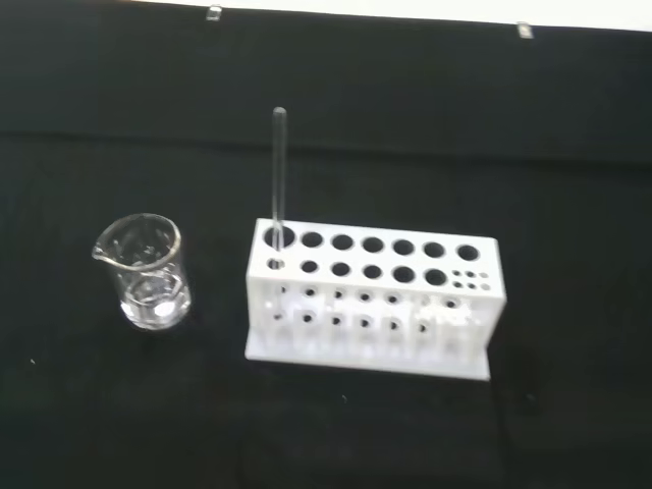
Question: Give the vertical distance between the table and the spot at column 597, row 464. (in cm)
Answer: 0.0 centimetres

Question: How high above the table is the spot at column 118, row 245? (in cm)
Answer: 7.5 centimetres

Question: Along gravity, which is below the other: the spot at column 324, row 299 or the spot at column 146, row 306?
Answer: the spot at column 146, row 306

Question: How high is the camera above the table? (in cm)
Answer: 52.1 centimetres

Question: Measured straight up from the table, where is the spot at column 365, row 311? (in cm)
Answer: 4.1 centimetres

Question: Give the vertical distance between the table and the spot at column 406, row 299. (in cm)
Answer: 7.5 centimetres

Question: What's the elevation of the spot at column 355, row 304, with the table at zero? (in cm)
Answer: 5.3 centimetres

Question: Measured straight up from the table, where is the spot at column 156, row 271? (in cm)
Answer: 8.6 centimetres

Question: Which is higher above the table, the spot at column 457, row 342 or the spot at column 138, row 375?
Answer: the spot at column 457, row 342

